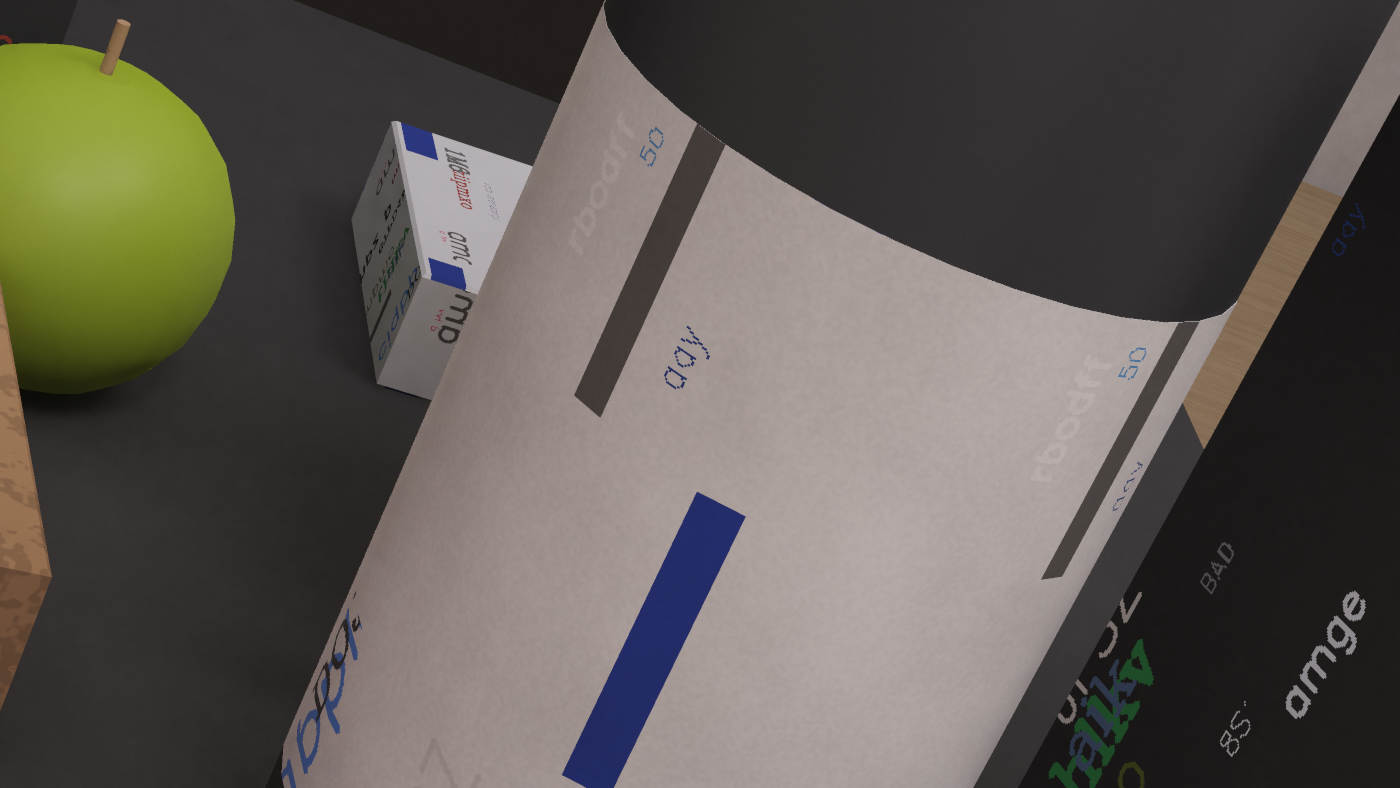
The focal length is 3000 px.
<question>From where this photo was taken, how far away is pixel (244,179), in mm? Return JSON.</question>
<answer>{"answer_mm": 692}</answer>
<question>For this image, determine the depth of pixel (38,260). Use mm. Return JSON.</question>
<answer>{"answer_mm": 523}</answer>
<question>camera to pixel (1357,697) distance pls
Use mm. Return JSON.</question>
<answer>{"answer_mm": 397}</answer>
